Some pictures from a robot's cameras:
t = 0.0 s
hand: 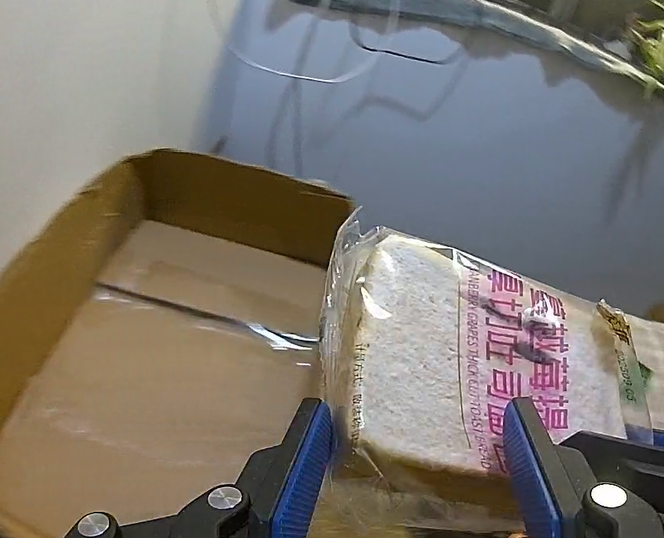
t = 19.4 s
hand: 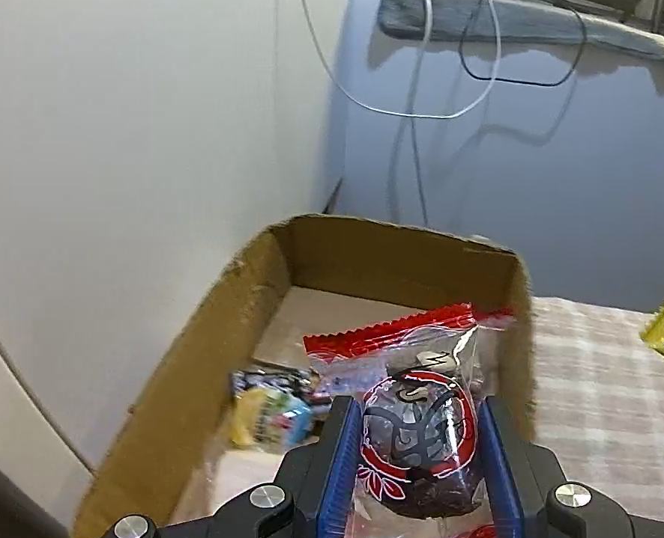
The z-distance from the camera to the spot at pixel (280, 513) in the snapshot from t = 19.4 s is 7.5 cm.
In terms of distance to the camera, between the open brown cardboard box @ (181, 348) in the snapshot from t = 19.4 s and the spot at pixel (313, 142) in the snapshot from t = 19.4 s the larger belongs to the spot at pixel (313, 142) in the snapshot from t = 19.4 s.
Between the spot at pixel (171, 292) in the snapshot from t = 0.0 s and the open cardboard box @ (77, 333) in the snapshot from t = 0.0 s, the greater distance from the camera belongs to the spot at pixel (171, 292) in the snapshot from t = 0.0 s.
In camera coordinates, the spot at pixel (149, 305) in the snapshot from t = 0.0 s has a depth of 27.6 cm.
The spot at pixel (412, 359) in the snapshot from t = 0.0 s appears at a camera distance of 12.2 cm.
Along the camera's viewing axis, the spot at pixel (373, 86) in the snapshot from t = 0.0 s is 68.1 cm out.
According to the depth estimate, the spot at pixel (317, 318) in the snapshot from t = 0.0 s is 29.7 cm from the camera.
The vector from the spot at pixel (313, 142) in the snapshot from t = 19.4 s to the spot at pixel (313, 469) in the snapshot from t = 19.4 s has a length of 52.6 cm.
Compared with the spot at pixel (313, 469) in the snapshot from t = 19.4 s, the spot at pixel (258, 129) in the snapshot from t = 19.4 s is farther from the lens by 32.1 cm.
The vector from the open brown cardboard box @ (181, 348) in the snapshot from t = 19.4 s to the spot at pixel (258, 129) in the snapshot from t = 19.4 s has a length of 25.0 cm.
